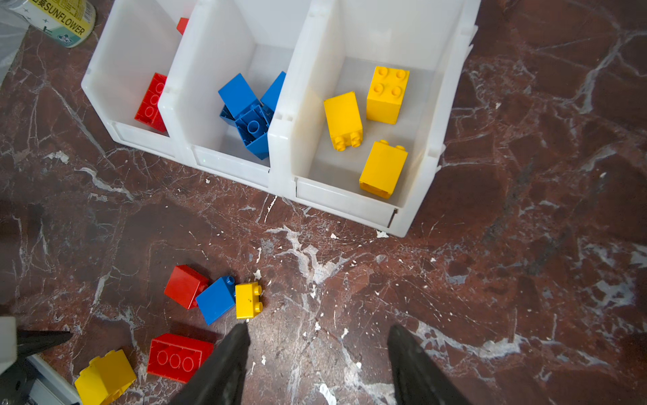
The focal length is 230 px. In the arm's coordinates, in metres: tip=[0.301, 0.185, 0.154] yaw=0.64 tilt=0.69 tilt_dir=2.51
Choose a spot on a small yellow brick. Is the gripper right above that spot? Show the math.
Small yellow brick: at (385, 163)
Where the gripper would land: (346, 283)
Offset right in the image ≈ 0.041 m
Offset up in the image ≈ 0.104 m
Image right, in the arm's axes = (cos(yaw), sin(yaw)) = (cos(0.64), sin(0.64)) = (0.802, 0.597)
Image up, in the arm's axes = (-sin(yaw), cos(yaw)) = (-0.597, 0.802)
Move = offset right × image right + offset up × image up = 0.041 × (0.802, 0.597) + 0.104 × (-0.597, 0.802) = (-0.029, 0.108) m
Goal = tip + move = (0.301, 0.185) + (-0.029, 0.108) = (0.272, 0.293) m
Distance to move = √((-0.029)² + 0.108²) = 0.112 m
Lined up (within 0.02 m)? 0.112 ≥ 0.02, so no
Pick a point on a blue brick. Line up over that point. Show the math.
Blue brick: at (216, 300)
Where the gripper would land: (346, 283)
Offset right in the image ≈ -0.138 m
Offset up in the image ≈ -0.017 m
Image right, in the arm's axes = (cos(yaw), sin(yaw)) = (cos(0.64), sin(0.64)) = (0.802, 0.597)
Image up, in the arm's axes = (-sin(yaw), cos(yaw)) = (-0.597, 0.802)
Move = offset right × image right + offset up × image up = -0.138 × (0.802, 0.597) + (-0.017) × (-0.597, 0.802) = (-0.101, -0.096) m
Goal = tip + move = (0.301, 0.185) + (-0.101, -0.096) = (0.200, 0.089) m
Distance to move = √((-0.101)² + (-0.096)²) = 0.139 m
Lined up before the move (within 0.02 m)? 0.139 ≥ 0.02, so no
